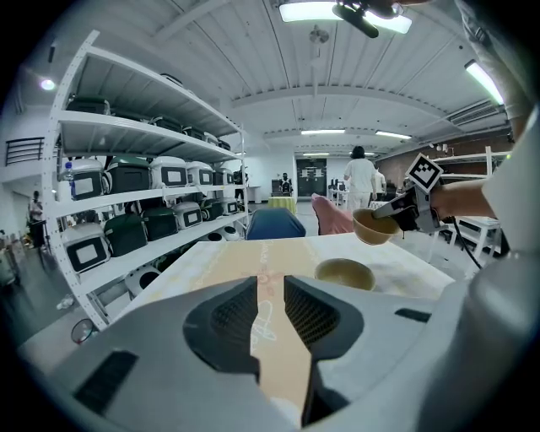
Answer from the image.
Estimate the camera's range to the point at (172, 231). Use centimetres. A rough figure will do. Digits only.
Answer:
93
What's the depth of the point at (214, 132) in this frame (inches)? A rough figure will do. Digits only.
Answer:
62
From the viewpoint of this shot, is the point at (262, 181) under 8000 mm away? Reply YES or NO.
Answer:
YES
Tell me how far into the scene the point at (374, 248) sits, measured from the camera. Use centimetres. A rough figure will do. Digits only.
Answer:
38
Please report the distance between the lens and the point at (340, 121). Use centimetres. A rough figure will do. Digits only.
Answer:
292
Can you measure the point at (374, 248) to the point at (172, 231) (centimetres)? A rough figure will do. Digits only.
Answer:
133
